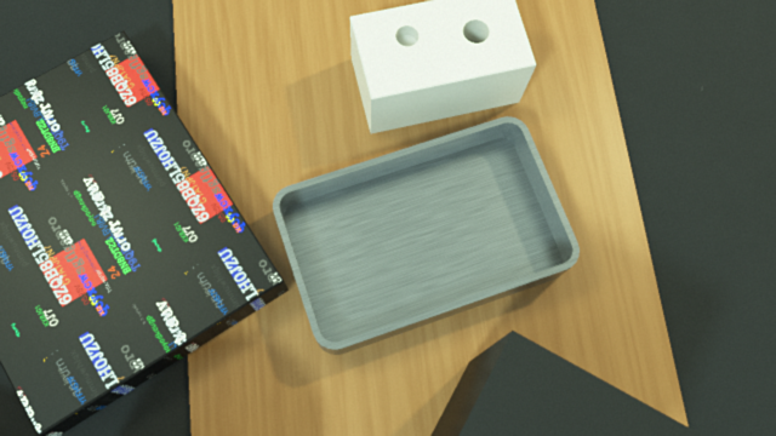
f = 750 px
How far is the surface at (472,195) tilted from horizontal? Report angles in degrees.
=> 0°
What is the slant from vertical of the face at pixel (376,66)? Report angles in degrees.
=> 90°
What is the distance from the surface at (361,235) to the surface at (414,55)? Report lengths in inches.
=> 3.2in
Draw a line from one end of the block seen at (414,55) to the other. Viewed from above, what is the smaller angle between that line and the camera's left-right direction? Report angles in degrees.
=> 14°
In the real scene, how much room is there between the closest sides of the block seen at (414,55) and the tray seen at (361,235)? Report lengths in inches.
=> 0.5in
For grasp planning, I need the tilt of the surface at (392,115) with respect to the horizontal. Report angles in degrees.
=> 90°
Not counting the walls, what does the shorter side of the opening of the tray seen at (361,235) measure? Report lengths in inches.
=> 2.6in
